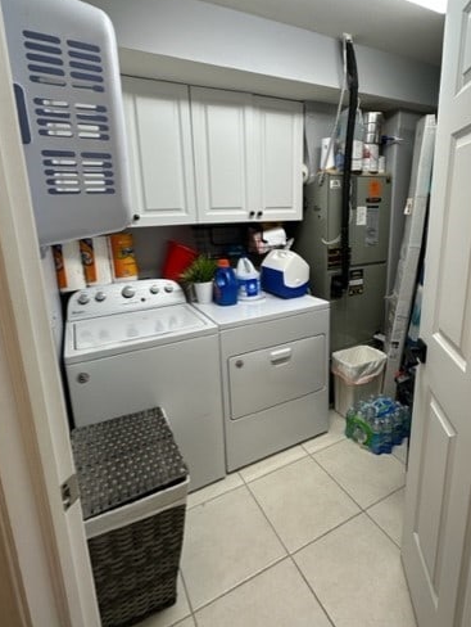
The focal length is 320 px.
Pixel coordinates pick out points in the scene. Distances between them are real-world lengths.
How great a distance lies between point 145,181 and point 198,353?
0.98 meters

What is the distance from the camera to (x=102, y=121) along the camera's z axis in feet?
2.21

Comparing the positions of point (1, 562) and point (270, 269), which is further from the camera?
point (270, 269)

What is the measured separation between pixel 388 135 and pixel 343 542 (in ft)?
8.18

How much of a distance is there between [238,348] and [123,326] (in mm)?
582

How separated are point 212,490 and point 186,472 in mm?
770

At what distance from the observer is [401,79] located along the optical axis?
182 centimetres

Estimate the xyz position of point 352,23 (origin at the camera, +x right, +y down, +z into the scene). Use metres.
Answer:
(0.60, -1.49, 1.44)

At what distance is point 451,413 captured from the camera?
874mm

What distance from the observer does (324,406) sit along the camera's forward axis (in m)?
2.08

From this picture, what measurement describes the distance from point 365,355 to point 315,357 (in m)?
0.56

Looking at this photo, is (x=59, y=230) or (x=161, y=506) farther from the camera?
(x=161, y=506)

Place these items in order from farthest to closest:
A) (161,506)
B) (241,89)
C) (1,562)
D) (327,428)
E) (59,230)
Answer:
(327,428), (241,89), (161,506), (59,230), (1,562)

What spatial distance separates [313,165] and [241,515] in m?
2.11

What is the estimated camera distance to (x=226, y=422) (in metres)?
1.78

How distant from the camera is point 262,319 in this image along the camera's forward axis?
5.58 ft

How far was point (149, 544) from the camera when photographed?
1.19m

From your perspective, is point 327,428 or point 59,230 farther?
point 327,428

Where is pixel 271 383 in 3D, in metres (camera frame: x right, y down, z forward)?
(0.21, 0.38, 1.83)

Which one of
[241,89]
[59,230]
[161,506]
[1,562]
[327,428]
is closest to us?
[1,562]

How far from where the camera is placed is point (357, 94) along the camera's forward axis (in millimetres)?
1678

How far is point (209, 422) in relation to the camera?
67.8 inches

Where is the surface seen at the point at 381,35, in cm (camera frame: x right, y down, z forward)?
(81, -153, 154)
